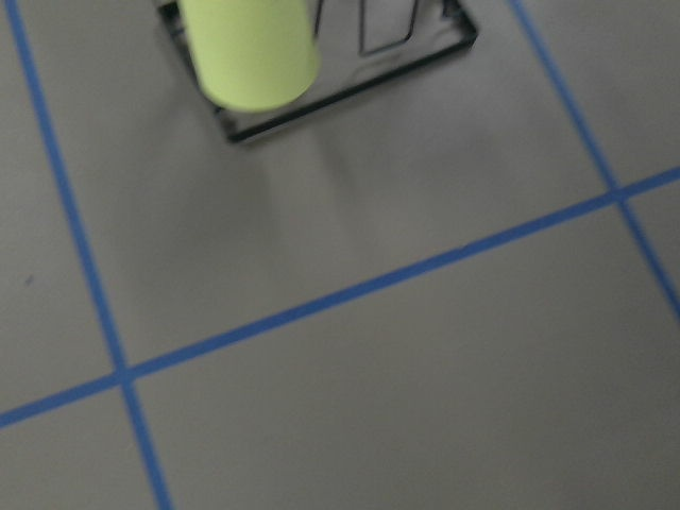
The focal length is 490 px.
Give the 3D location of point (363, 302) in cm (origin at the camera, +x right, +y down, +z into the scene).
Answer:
(1.8, 3.4, 37.2)

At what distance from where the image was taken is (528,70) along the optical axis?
0.416m

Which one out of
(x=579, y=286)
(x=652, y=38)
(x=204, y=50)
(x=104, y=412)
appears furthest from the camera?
(x=652, y=38)

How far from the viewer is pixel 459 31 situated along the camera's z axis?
41.7 cm

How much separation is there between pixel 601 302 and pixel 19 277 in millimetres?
441

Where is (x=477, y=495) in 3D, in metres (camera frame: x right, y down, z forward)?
(0.098, 0.170, 0.350)

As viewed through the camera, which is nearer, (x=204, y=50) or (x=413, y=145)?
(x=204, y=50)

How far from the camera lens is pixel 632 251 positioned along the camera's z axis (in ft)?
1.276

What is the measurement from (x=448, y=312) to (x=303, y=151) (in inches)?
6.69

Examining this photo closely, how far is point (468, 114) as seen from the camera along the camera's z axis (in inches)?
15.95

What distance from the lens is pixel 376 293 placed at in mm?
374

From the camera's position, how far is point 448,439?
356 mm

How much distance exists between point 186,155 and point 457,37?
9.67 inches

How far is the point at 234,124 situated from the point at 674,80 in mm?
374

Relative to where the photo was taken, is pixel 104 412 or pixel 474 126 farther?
pixel 474 126

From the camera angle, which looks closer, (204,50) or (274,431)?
(204,50)

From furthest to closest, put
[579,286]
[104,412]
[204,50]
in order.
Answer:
[579,286]
[104,412]
[204,50]

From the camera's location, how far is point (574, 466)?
356mm

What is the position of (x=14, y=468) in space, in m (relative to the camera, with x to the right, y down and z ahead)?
(-0.227, 0.147, 0.341)

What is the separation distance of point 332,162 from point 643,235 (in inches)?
10.02

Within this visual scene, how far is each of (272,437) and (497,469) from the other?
6.43 inches

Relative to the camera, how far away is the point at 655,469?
14.10 inches

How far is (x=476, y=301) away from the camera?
0.376 metres
